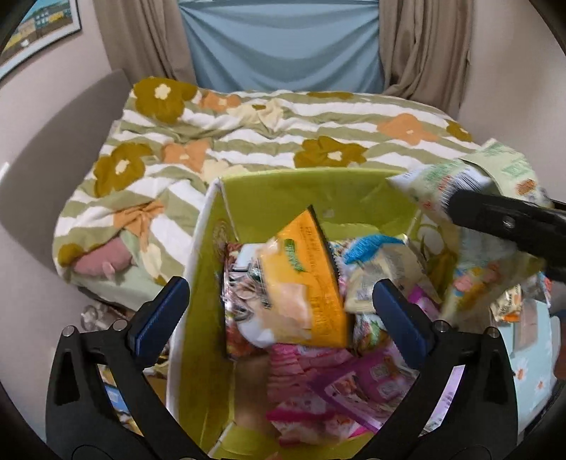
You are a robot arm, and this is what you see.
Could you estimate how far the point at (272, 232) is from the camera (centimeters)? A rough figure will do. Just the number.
27
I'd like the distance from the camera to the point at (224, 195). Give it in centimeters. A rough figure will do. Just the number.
23
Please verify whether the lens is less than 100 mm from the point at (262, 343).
Nope.
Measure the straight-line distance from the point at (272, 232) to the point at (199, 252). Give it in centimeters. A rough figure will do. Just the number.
12
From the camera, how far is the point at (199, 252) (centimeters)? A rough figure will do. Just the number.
16
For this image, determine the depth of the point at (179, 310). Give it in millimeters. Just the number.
93
